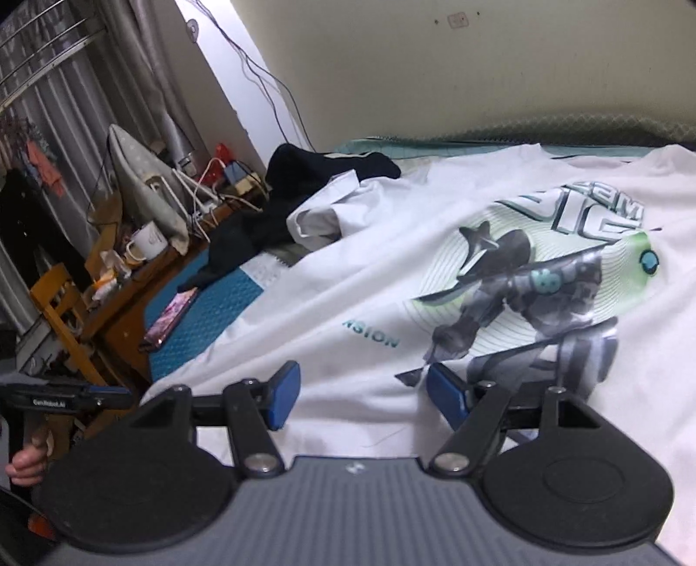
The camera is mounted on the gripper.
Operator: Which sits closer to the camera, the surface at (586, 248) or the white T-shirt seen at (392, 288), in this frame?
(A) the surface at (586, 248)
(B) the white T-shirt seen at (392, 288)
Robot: A
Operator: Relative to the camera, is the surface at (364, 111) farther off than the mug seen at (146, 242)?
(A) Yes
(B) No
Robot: B
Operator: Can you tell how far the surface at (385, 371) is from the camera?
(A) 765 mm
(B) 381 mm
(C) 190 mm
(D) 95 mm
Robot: C
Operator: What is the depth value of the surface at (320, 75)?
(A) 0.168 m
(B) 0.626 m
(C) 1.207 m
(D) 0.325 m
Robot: B
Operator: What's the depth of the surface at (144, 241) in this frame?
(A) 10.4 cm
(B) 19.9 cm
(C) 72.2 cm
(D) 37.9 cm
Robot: C
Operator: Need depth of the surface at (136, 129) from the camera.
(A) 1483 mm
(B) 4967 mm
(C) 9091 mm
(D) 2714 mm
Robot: A
